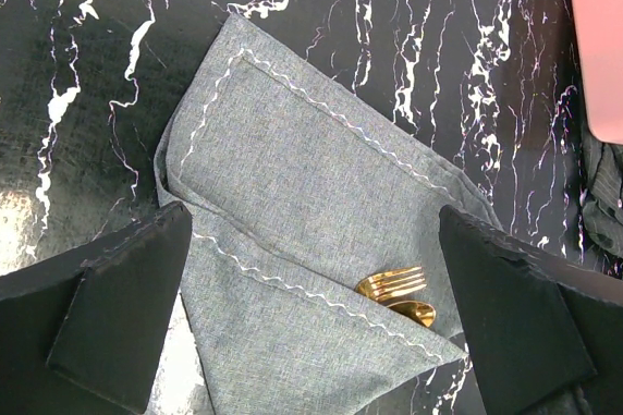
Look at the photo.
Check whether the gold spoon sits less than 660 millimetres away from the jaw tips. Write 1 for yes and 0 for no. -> 1
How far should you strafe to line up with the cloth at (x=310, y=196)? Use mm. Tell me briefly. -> Probably 9 millimetres to the left.
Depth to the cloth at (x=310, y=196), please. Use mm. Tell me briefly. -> Roughly 372 millimetres.
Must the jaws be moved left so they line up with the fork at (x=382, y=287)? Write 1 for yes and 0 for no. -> 0
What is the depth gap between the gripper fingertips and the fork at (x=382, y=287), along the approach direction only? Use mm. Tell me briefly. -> 84 millimetres ahead.
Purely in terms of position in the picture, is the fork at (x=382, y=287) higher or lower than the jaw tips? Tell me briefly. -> In the picture, the fork at (x=382, y=287) appears lower than the jaw tips.
